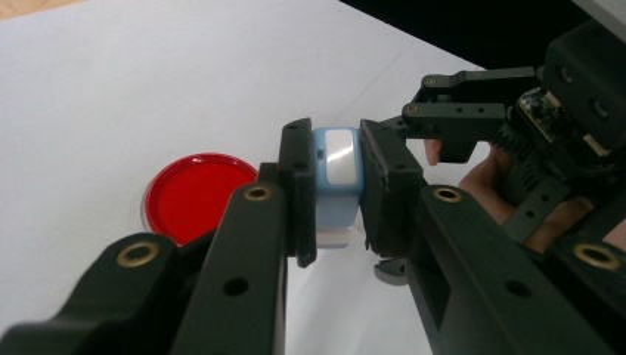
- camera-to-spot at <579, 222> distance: 13.0 cm
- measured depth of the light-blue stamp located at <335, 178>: 10.5 cm
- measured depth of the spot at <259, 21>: 38.6 cm
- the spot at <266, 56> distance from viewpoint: 34.2 cm
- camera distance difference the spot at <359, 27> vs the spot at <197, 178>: 22.6 cm
